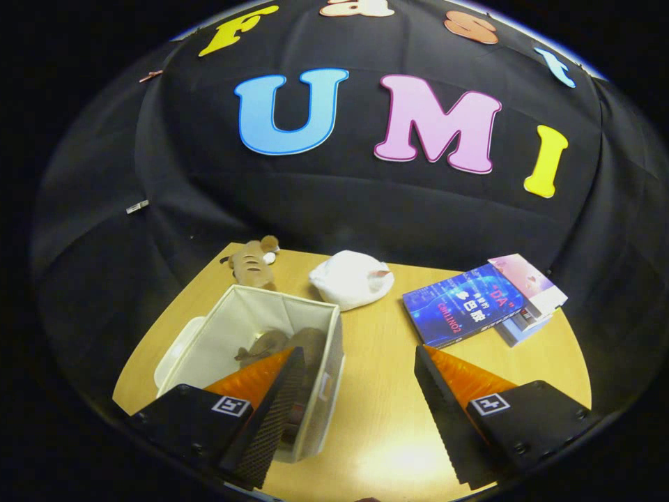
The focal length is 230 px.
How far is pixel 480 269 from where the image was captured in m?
0.513

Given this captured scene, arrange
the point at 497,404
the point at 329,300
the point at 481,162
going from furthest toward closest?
1. the point at 481,162
2. the point at 329,300
3. the point at 497,404

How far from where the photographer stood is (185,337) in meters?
0.422

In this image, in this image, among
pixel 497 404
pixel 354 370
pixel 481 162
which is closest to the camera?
pixel 497 404

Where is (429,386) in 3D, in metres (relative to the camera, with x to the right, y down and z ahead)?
(0.049, 0.085, 0.096)

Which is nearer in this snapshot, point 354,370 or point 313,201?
point 354,370

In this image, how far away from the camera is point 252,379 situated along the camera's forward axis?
0.325ft

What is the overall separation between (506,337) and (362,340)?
0.353 meters

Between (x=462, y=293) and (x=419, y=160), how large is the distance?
42.6 centimetres

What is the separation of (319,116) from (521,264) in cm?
77.3

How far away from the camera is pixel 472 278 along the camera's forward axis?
0.495 metres

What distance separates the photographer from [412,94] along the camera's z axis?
451 millimetres

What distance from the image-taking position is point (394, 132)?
529 mm

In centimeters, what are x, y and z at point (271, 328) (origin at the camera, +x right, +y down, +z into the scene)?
(-12.4, 16.7, 40.2)

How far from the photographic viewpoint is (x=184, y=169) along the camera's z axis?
67.8 cm

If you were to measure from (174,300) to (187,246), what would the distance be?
0.407m

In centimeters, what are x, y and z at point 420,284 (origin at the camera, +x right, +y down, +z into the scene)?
(24.4, 10.8, 61.2)

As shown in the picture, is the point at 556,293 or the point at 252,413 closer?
the point at 252,413

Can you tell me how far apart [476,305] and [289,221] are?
615mm

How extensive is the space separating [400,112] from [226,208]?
0.676 m

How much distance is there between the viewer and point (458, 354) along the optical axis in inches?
15.39

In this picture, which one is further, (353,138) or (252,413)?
(353,138)

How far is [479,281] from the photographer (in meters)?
0.480
